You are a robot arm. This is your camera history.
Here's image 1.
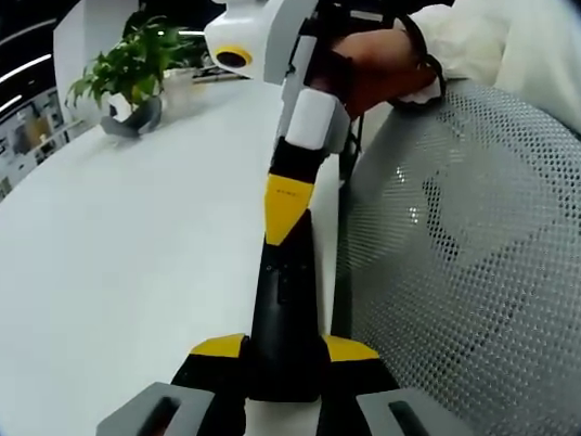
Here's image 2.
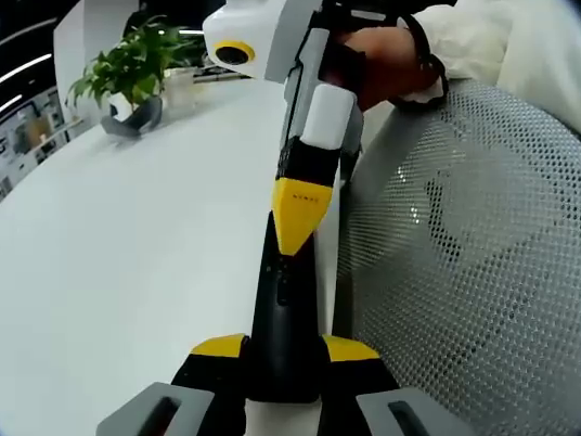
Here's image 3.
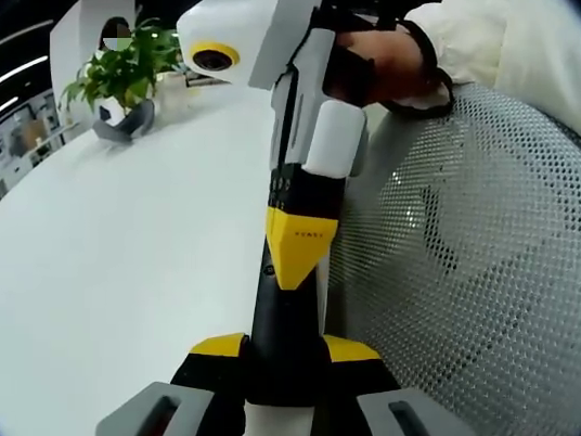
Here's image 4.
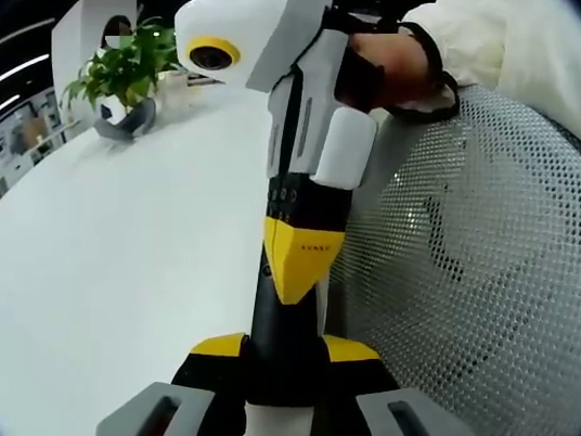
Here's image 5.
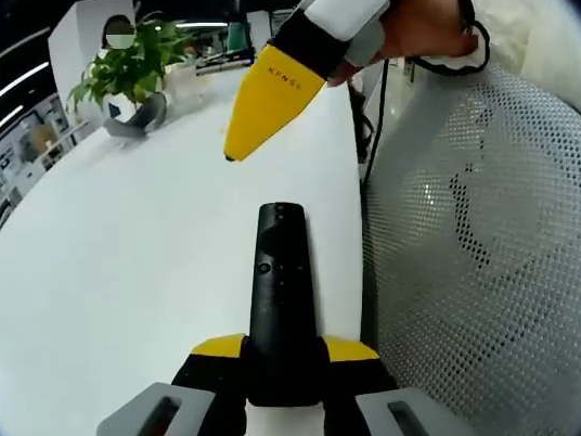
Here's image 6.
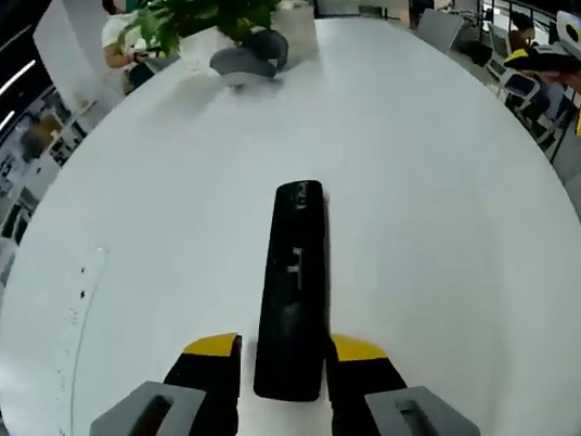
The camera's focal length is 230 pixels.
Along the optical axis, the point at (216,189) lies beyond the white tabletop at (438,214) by 0.059 m.
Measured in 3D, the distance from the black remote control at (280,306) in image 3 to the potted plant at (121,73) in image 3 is 0.644 m.
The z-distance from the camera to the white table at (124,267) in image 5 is 0.180 m.
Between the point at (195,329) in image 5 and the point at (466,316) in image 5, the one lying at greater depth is the point at (195,329) in image 5.
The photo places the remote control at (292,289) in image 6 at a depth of 0.138 m.
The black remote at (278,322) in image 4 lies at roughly 0.102 m from the camera.
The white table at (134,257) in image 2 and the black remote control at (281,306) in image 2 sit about 0.154 m from each other.
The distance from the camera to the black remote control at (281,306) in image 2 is 0.112 m.
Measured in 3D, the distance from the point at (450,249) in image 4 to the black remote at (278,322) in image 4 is 0.107 m.
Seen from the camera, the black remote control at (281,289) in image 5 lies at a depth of 0.123 m.
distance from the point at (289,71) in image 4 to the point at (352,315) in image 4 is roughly 0.168 m
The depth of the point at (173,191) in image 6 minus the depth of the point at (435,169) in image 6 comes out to 0.043 m.
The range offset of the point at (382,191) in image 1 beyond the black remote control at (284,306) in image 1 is 0.074 m.
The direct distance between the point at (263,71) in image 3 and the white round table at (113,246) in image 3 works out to 0.216 m.
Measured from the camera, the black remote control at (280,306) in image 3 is 0.103 m away.
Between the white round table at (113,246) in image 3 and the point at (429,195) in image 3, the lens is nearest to the point at (429,195) in image 3.
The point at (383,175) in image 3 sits 0.186 m from the camera.
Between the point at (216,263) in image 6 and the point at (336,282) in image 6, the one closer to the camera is the point at (336,282) in image 6.
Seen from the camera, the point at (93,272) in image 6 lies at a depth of 0.200 m.
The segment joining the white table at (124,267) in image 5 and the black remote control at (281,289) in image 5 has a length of 0.170 m.
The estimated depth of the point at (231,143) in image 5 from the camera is 0.091 m.
